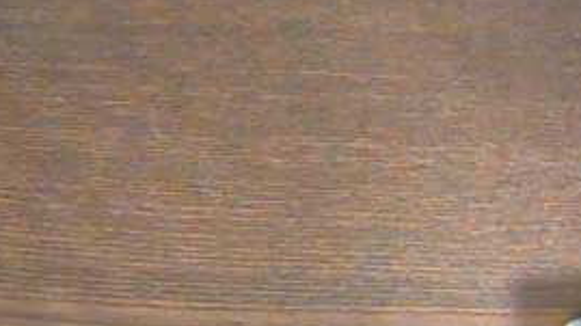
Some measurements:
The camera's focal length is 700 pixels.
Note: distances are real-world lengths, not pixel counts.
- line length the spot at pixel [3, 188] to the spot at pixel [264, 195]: 10.9 centimetres
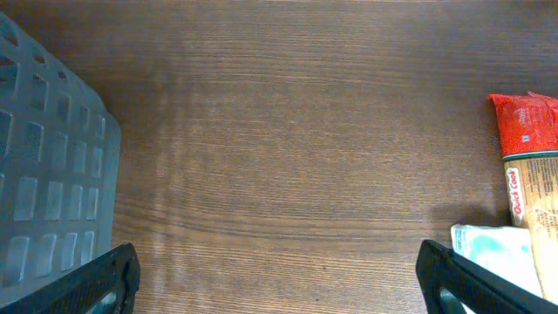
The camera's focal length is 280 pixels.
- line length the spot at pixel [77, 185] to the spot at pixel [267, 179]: 16.6 centimetres
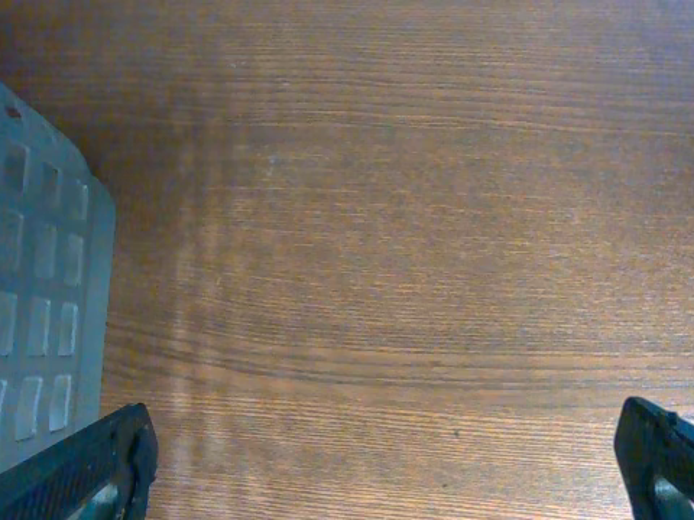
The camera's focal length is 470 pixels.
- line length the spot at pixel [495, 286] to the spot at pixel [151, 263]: 21.8 centimetres
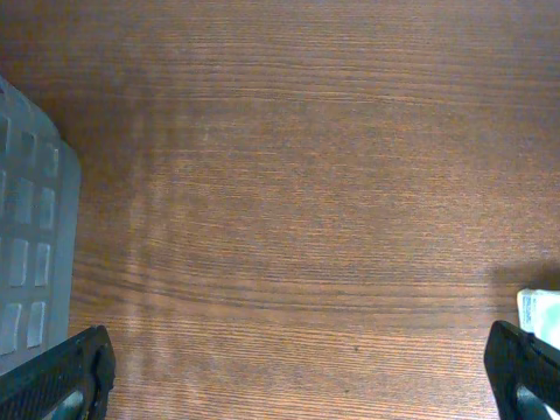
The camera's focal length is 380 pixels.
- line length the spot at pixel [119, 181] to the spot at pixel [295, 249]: 15.3 centimetres
